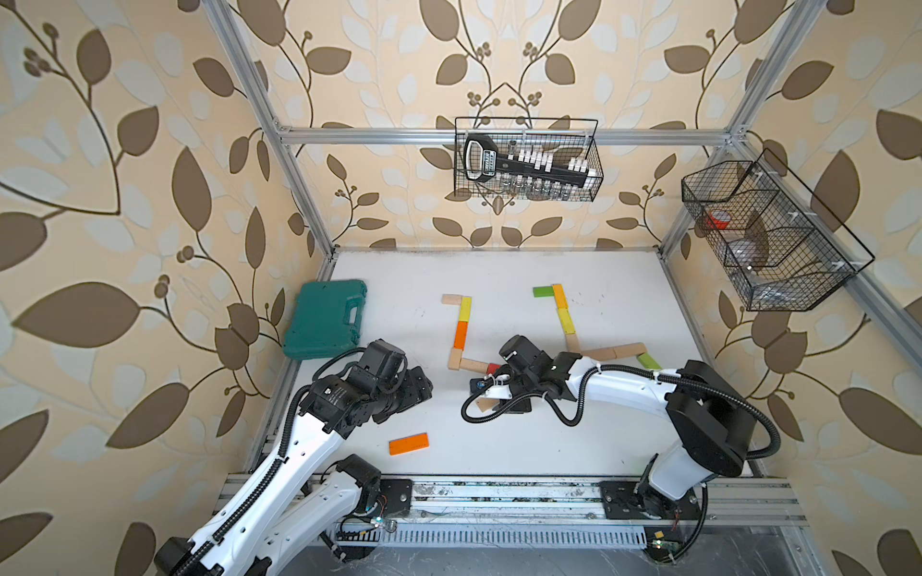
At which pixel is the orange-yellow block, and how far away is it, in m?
(559, 291), 1.101 m
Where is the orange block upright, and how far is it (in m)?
(459, 340), 1.006 m
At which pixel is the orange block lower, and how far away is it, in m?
(419, 441), 0.830 m
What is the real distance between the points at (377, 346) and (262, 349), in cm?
52.3
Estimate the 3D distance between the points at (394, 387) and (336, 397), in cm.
10.9
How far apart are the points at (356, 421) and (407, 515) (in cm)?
36.0
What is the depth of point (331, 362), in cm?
70.1
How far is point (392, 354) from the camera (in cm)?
57.7
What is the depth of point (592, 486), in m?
0.781
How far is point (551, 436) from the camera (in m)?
0.836
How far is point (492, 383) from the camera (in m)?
0.727
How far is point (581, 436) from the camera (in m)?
0.835
